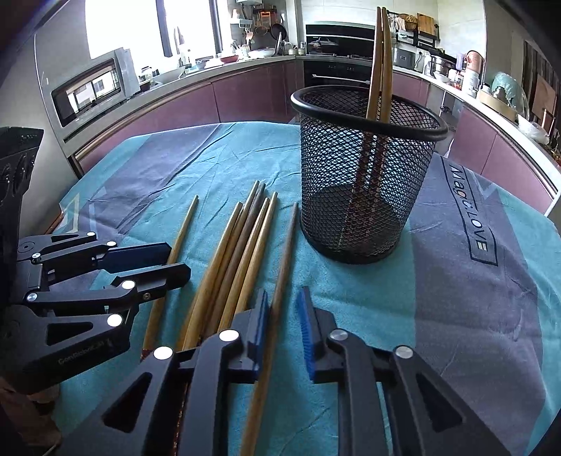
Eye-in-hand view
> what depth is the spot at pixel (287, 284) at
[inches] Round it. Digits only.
5
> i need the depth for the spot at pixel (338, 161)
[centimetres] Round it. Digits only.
10
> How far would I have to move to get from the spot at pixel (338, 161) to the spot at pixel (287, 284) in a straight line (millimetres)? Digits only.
80
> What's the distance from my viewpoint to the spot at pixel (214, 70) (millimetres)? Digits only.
755
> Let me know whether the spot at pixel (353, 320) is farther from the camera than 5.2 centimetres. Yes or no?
yes
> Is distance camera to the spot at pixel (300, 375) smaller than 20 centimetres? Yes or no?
yes
